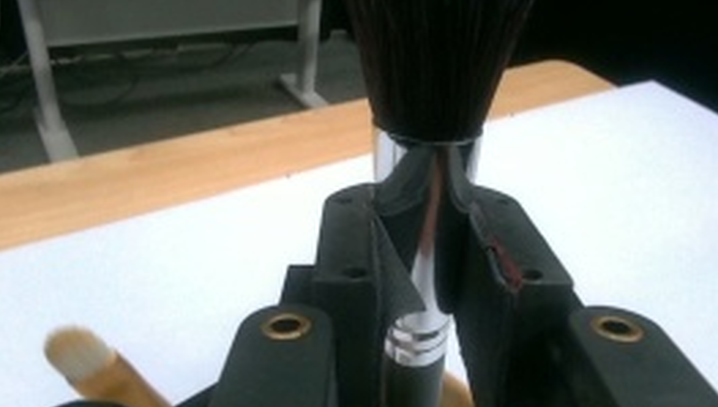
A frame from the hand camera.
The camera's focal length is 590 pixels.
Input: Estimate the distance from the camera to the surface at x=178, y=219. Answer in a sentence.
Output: Measured from the camera, the surface at x=178, y=219 is 0.327 meters away.
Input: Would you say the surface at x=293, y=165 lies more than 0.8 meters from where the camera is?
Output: No.
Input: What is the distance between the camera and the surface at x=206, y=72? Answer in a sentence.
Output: The surface at x=206, y=72 is at a depth of 2.005 meters.
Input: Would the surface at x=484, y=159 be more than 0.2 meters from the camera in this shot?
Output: Yes.
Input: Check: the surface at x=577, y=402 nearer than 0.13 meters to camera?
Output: Yes.
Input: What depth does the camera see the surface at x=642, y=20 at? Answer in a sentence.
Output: The camera depth at the surface at x=642, y=20 is 1.216 meters.
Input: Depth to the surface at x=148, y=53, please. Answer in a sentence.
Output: Looking through the camera, the surface at x=148, y=53 is about 2.043 meters away.
